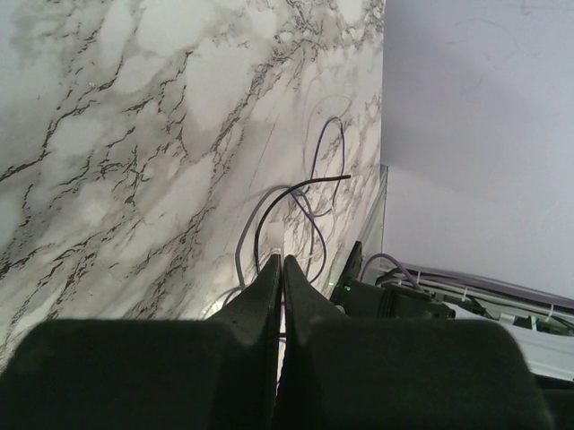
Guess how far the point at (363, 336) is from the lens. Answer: 3.3 cm.
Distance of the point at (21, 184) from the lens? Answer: 11.5 cm.
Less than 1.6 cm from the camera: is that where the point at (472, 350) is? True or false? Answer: False.
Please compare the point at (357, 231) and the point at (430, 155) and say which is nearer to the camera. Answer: The point at (357, 231).
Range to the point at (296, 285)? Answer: 10.5 cm.
